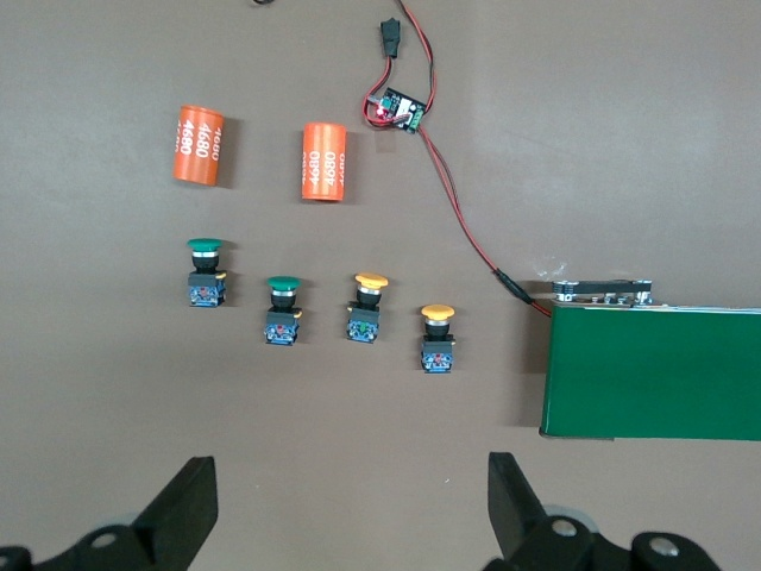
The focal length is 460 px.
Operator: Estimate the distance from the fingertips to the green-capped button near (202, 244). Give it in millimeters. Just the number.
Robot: 426
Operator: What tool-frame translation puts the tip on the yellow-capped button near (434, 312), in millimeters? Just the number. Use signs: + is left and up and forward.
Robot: -68, 4, 376
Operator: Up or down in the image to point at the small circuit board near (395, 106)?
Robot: up
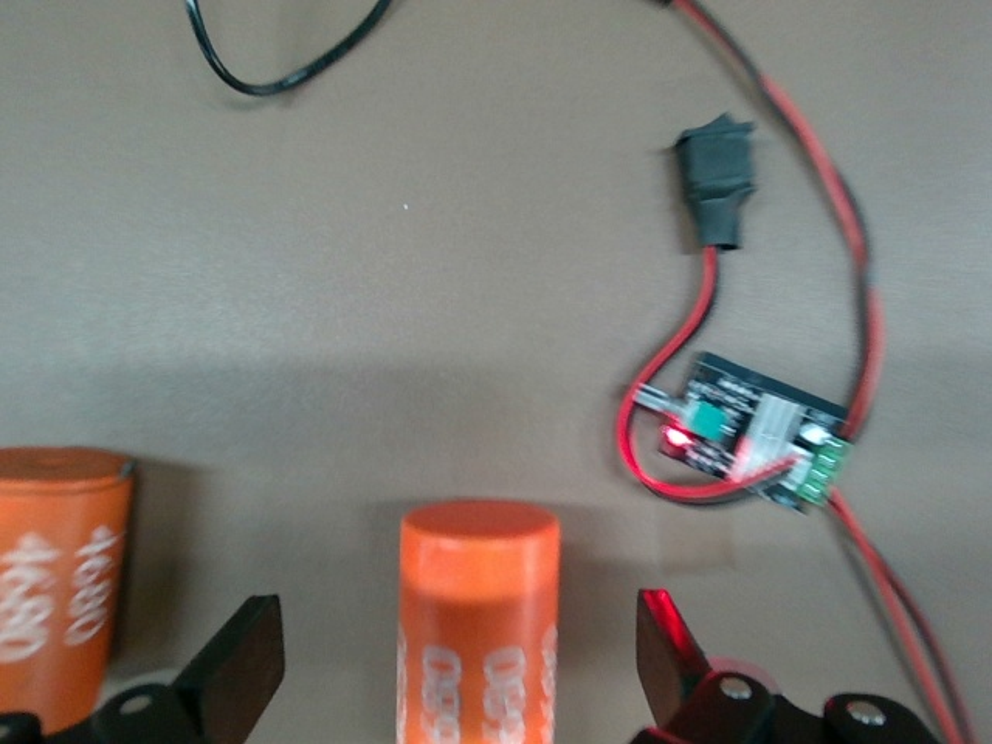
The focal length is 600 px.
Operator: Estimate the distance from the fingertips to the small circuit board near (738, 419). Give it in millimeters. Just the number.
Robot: 98
